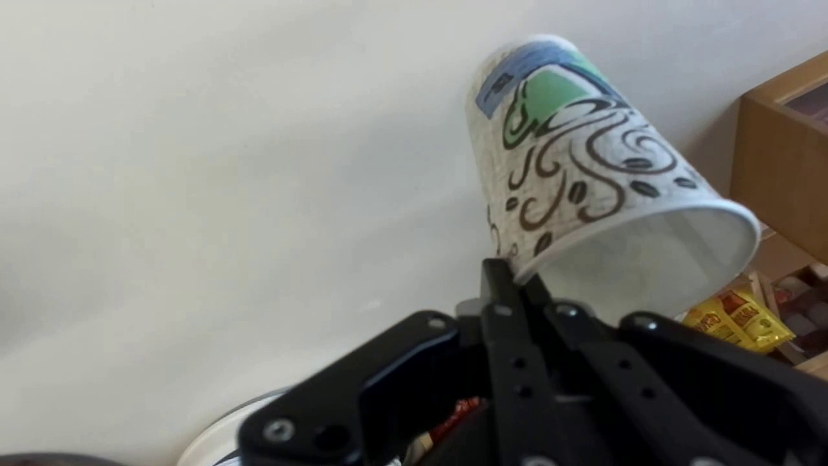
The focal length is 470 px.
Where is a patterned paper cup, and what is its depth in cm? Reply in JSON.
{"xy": [610, 221], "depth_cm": 12.7}
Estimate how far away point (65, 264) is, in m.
0.268
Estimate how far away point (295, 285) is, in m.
0.328
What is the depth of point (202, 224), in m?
0.278
